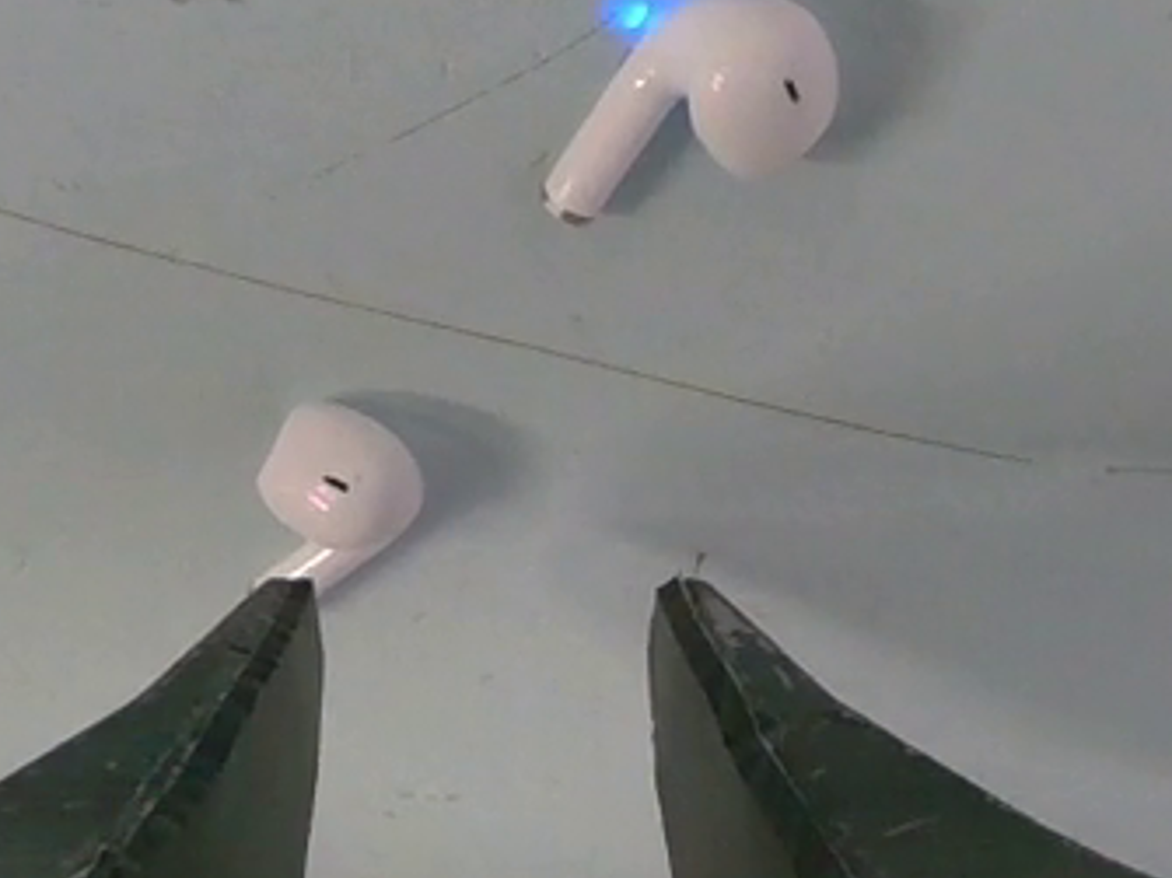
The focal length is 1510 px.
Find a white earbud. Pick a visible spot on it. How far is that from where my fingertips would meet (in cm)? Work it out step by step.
Where the fingertips would meet: at (483, 607), depth ≈ 14.9 cm
White earbud: at (739, 57), depth ≈ 13.8 cm
Forward = object depth - fingertip depth = 13.8 - 14.9 = -1.1 cm
Right of the fingertips ≈ 2.4 cm
Down from the fingertips ≈ -5.2 cm
Straight-line distance = √(forward² + right² + down²) = √((-1.1)² + 2.4² + (-5.2)²) = 5.8 cm
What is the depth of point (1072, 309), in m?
0.159
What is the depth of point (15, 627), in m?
0.192
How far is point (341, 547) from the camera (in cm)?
17.5
